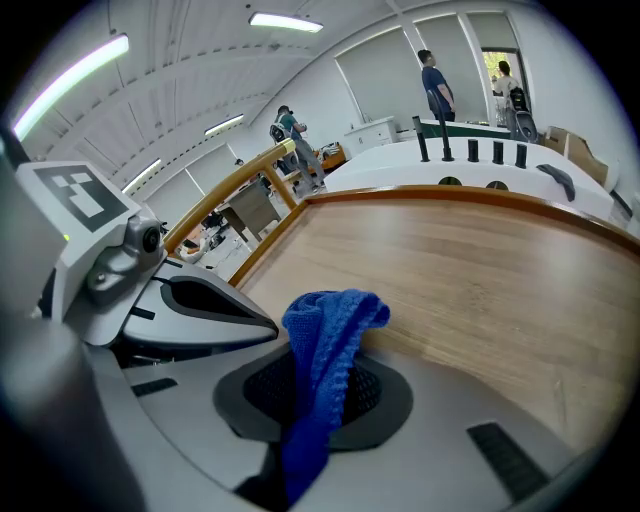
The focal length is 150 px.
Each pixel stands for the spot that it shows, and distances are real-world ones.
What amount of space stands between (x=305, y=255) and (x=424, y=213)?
0.157m

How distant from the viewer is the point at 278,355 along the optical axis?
0.076 m

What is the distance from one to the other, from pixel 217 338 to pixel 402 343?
0.387 ft

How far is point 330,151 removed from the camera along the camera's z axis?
313.7cm

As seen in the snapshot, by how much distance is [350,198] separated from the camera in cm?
23.9

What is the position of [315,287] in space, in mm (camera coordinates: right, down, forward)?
(-2, 24, 160)

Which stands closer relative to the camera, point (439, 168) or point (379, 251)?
point (379, 251)

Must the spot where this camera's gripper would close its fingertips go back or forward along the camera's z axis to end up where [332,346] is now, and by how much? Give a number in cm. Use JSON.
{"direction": "back", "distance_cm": 3.4}

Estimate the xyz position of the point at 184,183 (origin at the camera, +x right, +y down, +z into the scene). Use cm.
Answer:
(-415.4, -255.0, 351.2)

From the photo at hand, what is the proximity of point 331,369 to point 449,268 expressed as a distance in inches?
4.61

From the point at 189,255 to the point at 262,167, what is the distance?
14.353 feet

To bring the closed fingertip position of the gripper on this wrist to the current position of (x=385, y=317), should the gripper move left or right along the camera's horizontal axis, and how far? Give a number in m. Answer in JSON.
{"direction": "right", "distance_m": 0.053}

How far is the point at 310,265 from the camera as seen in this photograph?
0.612 ft

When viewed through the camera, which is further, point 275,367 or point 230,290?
point 230,290

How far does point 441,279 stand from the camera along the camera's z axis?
0.100 meters

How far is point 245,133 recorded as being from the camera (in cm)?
410.1

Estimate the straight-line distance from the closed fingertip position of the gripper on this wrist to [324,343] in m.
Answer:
0.034

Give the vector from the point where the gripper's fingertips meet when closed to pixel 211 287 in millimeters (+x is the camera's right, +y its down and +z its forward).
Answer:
(-78, -35, 0)

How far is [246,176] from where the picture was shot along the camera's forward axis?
0.235 metres

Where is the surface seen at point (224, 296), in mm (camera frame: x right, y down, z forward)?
(-74, 26, 110)

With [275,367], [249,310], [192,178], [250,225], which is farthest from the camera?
[192,178]

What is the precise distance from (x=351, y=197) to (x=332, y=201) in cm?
4.5

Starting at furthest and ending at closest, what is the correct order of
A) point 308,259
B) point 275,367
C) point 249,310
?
point 308,259
point 249,310
point 275,367

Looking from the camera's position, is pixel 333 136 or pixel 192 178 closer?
pixel 333 136

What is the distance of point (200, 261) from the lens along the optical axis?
333.5cm

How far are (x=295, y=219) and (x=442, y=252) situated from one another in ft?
0.846

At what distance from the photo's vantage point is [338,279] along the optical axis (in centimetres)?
15.2
